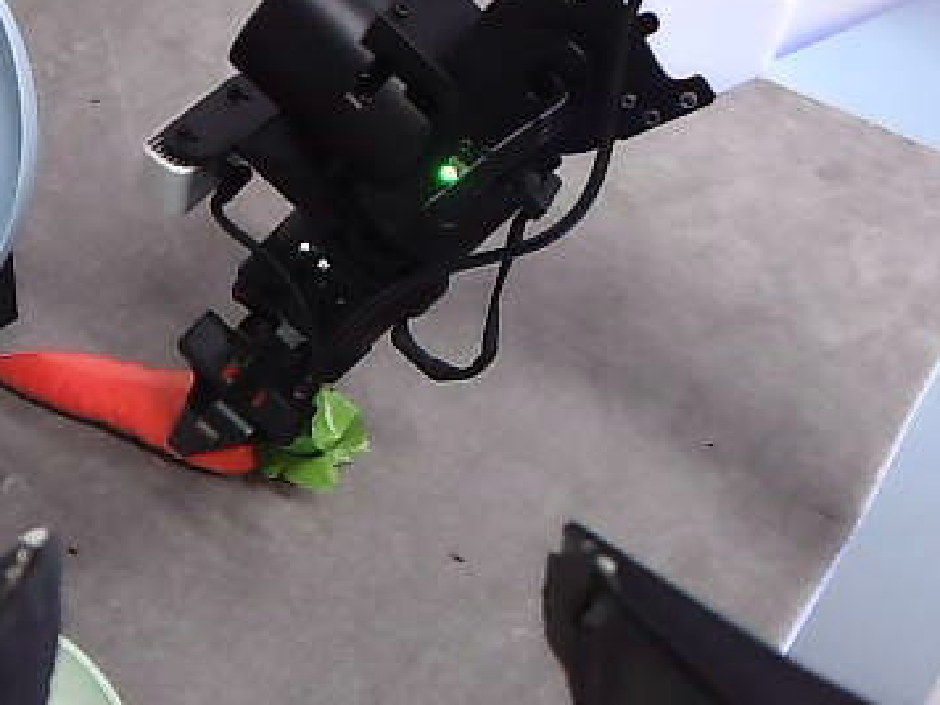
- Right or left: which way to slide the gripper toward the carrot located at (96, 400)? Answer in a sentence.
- Compared with the jaws, the carrot located at (96, 400) is off to the left.
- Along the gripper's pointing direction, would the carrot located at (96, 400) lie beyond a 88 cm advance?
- No.
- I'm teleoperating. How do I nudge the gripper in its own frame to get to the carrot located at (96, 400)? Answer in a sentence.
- Measured from the fingertips in the tool frame, the carrot located at (96, 400) lies 9.7 cm to the left, 14.9 cm down and 38.0 cm forward.
